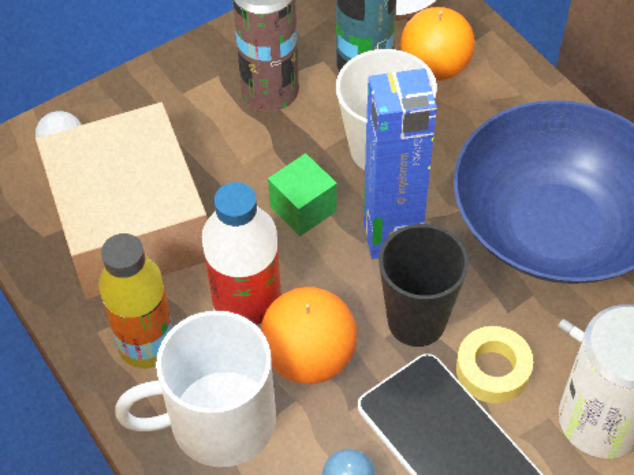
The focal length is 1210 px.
Seen from the camera, the surface at (73,213) lies at a depth of 96 cm.
From the lens, the phone at (461,456) is about 90 cm away.
Between the phone at (461,456) and the surface at (171,269), the distance is 28 cm.
